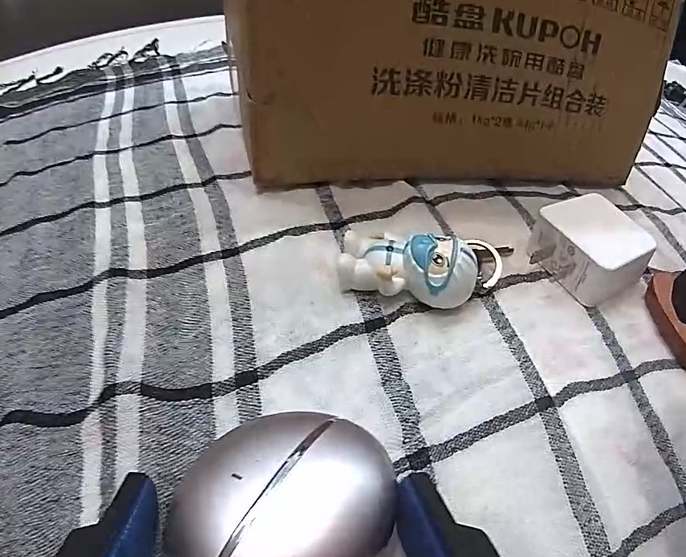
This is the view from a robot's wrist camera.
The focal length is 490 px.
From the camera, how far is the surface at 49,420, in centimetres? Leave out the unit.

13.3

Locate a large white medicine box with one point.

not in the image

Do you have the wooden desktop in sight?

no

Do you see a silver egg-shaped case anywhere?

yes

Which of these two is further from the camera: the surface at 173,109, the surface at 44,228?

surface at 173,109

